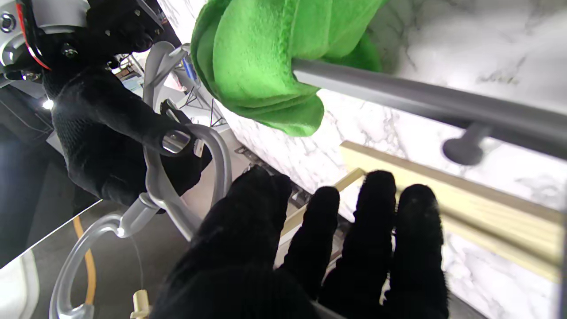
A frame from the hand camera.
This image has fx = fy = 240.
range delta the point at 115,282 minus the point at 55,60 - 49.5 centimeters
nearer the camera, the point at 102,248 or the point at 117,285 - the point at 117,285
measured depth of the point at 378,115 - 28.4 centimeters
